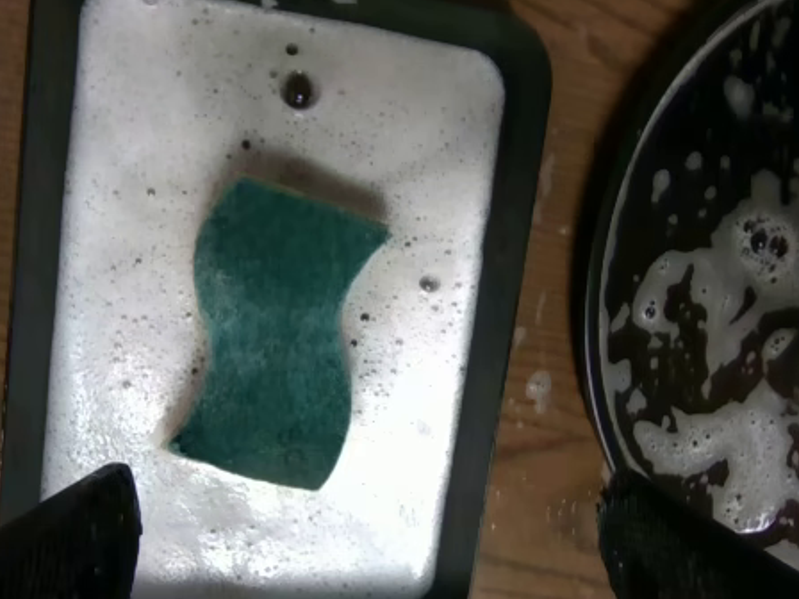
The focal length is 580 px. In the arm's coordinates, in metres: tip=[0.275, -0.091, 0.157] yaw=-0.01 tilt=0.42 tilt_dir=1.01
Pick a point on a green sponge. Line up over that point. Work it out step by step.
Green sponge: pixel (282, 328)
Spot straight below the gripper: (288, 343)
Error right in the picture ≈ -0.002 m
Error up in the picture ≈ 0.005 m
Picture right, in the arm's axes = (cos(yaw), sin(yaw)) = (cos(-0.01), sin(-0.01)) = (1.000, -0.010)
Picture up, in the arm's axes = (-sin(yaw), cos(yaw)) = (0.010, 1.000)
Move = error right * picture right + error up * picture up = -0.002 * (1.000, -0.010) + 0.005 * (0.010, 1.000) = (-0.002, 0.005) m
New position = tip + move = (0.275, -0.091) + (-0.002, 0.005) = (0.273, -0.086) m
Distance to move = sqrt((-0.002)^2 + 0.005^2) = 0.005 m
Already lined up (within 0.02 m)? 0.005 < 0.02, so yes
